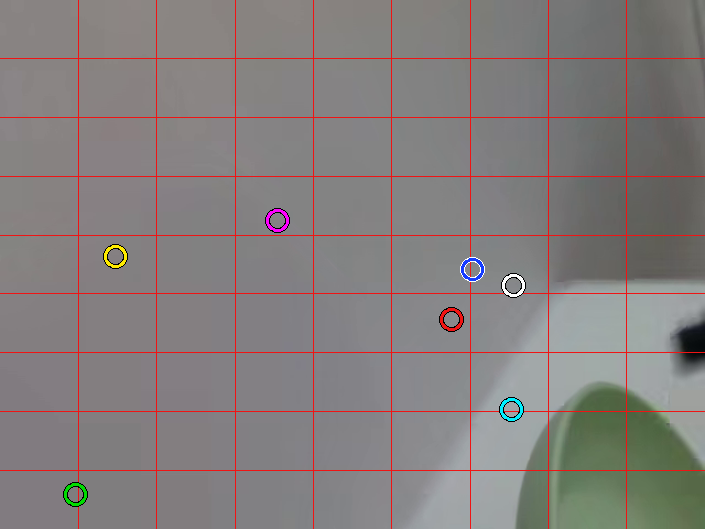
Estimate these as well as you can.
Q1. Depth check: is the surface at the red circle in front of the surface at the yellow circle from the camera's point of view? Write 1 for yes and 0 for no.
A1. 0

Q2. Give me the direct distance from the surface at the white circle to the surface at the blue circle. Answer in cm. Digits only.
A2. 8.6

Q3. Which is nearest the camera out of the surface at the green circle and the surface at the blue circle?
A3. surface at the green circle

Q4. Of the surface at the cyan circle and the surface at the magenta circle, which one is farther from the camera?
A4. surface at the cyan circle

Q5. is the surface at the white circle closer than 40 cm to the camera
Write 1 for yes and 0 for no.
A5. 0

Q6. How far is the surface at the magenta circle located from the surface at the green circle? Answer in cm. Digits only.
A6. 22.9

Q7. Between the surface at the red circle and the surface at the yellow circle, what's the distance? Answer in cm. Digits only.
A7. 36.4

